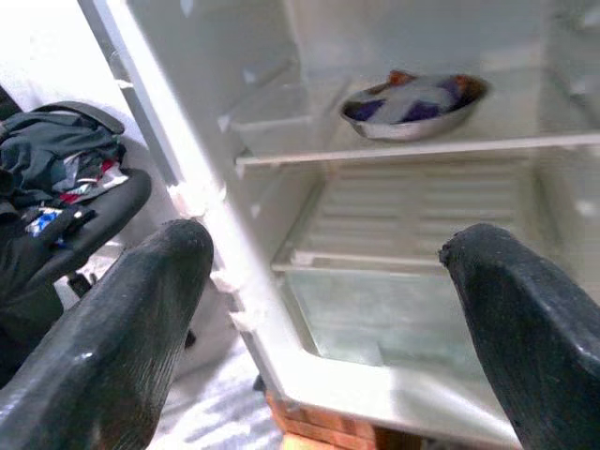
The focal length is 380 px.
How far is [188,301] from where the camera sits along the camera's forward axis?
0.286 ft

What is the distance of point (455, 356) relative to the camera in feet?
1.83

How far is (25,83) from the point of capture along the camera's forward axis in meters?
1.12

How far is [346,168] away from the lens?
2.339ft

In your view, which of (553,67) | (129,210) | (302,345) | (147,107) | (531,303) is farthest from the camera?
(129,210)

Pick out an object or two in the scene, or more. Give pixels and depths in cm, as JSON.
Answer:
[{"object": "covered metal bowl", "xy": [412, 98], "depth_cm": 42.2}]

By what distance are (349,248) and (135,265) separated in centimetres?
46.9

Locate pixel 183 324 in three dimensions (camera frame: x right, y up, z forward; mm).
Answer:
(-26, -24, 85)

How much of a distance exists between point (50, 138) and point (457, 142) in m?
0.93

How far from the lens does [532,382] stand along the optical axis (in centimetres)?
6.7

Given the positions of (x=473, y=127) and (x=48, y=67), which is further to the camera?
(x=48, y=67)

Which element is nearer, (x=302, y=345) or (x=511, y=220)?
(x=511, y=220)

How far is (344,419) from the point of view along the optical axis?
638 millimetres

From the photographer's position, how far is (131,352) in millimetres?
62

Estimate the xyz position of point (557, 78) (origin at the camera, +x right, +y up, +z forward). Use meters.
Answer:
(0.306, 0.169, 0.450)

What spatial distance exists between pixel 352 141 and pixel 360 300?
23.9 cm

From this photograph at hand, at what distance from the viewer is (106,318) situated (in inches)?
2.37

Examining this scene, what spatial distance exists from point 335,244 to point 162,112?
0.945 ft
